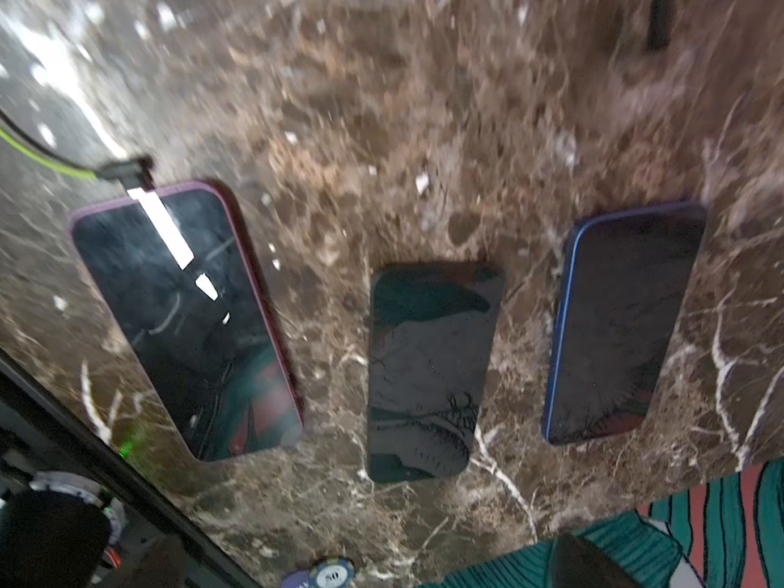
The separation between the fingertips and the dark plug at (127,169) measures 6.6 inches.
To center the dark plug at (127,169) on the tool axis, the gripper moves 3.9 inches left and 3.0 inches up.
